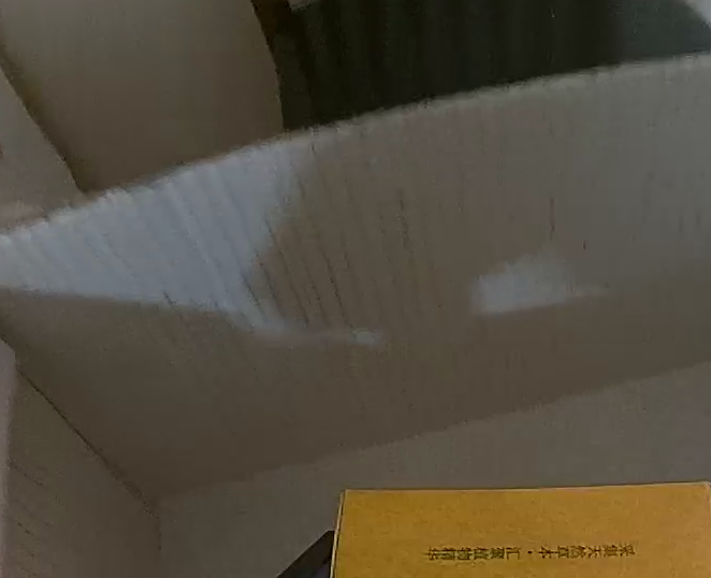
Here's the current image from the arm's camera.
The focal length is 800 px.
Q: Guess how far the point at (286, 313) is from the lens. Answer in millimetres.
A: 171 millimetres
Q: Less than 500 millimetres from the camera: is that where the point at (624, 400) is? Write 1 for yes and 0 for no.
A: 1
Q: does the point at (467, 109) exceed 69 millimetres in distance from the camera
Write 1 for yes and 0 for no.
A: 1
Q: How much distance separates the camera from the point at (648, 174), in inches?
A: 6.0 inches
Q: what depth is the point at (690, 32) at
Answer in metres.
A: 0.732 metres
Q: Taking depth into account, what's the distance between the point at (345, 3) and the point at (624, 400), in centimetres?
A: 73.5 centimetres
